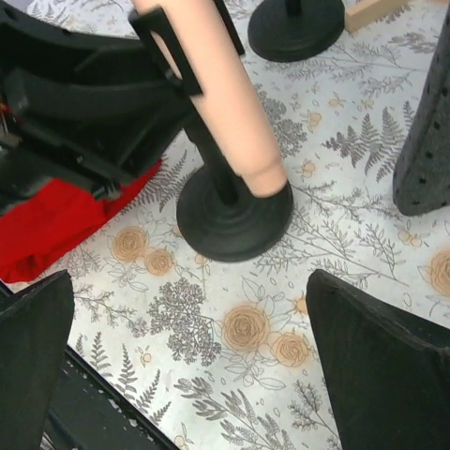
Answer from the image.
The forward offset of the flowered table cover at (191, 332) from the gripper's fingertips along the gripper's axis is 7.8 cm.
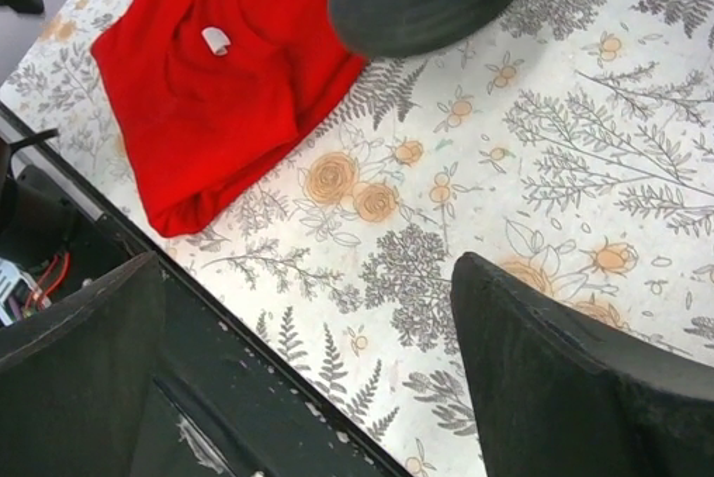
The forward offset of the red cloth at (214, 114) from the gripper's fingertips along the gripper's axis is 25.4 cm.
